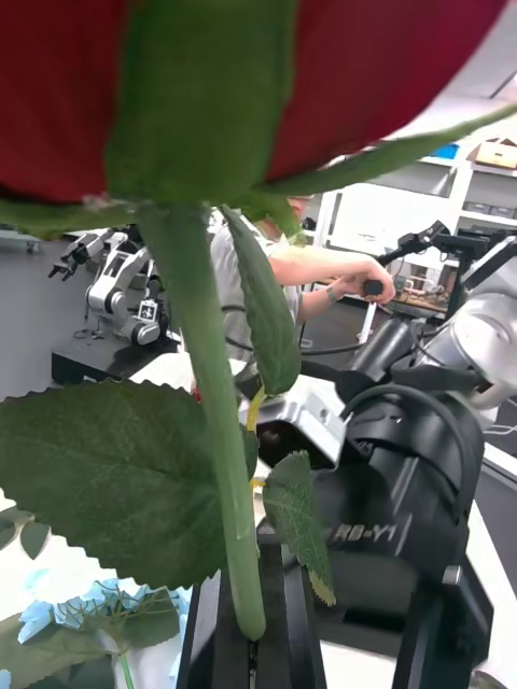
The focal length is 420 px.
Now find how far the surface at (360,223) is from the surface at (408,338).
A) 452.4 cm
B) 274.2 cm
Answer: B)
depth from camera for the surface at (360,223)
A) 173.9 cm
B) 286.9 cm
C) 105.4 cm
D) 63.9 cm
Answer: B)
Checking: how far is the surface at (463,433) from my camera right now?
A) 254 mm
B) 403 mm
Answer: A)
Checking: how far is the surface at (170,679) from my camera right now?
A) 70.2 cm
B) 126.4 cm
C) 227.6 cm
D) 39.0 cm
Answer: D)
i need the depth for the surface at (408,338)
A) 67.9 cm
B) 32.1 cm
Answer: B)
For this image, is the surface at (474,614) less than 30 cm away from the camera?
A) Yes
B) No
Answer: A)
